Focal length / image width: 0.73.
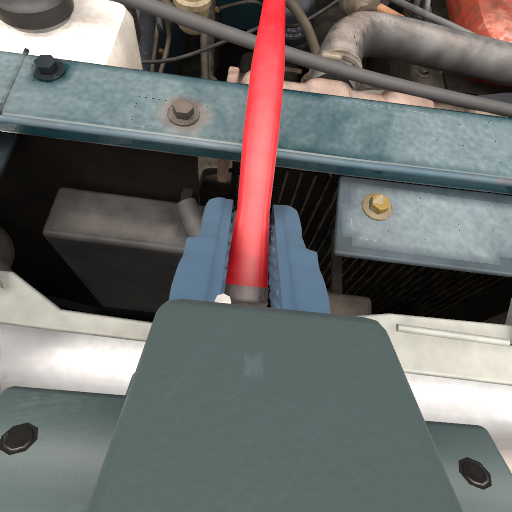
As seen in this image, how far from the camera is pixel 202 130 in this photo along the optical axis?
0.20 meters

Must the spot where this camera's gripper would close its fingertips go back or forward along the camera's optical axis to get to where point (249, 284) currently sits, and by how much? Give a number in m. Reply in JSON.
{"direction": "back", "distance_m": 0.024}

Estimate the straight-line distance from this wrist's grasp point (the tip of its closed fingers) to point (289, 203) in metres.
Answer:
0.20

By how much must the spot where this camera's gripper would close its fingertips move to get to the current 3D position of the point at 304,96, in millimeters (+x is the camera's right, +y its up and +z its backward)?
(30, 74, -48)

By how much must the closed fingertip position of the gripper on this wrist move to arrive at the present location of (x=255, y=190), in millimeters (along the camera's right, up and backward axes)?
(2, 9, 21)

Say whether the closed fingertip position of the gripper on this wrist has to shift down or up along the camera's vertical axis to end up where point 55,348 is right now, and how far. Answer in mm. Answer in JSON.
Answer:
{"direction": "down", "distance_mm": 58}

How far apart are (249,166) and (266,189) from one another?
1.1cm

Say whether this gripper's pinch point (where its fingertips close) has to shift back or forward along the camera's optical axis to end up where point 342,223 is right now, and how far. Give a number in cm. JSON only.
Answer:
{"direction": "forward", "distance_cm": 3.3}

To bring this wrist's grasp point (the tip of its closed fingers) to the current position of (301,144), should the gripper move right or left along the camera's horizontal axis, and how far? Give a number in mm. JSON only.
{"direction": "right", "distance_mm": 26}

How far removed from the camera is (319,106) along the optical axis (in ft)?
0.70

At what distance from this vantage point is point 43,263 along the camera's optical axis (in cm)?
42.0

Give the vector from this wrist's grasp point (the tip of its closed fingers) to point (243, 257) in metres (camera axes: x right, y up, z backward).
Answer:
(-0.003, -0.017, 0.023)

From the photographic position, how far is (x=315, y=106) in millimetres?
213

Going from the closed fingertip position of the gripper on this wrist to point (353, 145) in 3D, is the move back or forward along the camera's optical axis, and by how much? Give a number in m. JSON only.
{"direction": "forward", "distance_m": 0.037}

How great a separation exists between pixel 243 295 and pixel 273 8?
0.12 metres

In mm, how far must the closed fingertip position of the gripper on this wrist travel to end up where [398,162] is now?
92

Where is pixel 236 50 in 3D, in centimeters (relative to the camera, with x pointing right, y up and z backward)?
(-5.7, 60.0, -111.0)

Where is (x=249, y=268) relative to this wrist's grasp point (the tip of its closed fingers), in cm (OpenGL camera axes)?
(0.0, -2.1, 2.4)

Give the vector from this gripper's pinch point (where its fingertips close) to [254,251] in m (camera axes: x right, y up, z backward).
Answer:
(0.002, -0.015, 0.023)
